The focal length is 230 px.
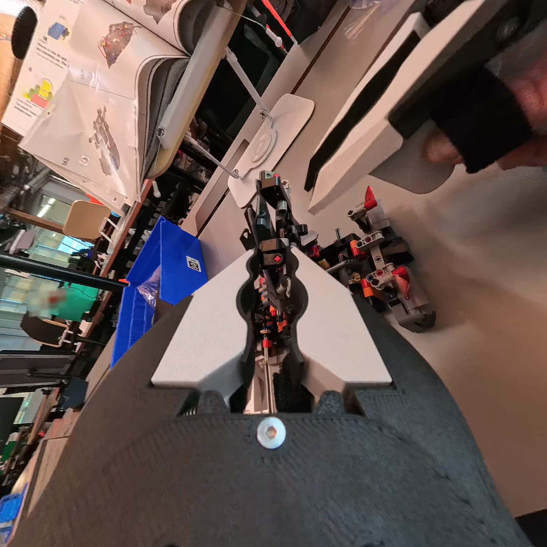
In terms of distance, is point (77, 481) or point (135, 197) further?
point (135, 197)

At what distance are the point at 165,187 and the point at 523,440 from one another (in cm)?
205.8

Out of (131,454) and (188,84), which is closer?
(131,454)

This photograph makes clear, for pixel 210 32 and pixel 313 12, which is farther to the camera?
pixel 313 12

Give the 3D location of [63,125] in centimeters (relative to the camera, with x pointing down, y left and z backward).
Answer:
(-23.5, 33.2, -36.4)

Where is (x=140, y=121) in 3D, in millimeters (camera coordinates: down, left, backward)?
(-203, 178, -307)

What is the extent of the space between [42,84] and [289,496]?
2.060 ft

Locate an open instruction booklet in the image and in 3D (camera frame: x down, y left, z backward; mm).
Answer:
[89, 89], at (-275, 275, -342)

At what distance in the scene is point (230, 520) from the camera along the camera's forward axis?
0.126 ft

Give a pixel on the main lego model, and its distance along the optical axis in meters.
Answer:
(381,266), 0.182 meters

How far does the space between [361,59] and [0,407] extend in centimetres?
758.0

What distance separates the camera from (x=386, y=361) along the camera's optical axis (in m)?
0.07

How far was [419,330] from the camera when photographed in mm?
174

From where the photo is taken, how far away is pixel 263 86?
114.7 centimetres

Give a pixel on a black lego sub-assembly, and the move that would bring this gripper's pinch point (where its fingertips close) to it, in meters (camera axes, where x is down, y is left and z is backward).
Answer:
(271, 225), offset (-0.018, 0.002, -0.009)

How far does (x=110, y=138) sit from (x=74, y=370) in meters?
2.62

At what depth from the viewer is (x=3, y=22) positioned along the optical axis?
374.2cm

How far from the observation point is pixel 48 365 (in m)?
1.24

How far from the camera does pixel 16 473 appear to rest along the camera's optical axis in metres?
3.71

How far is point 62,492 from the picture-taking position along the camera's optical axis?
4.4 cm
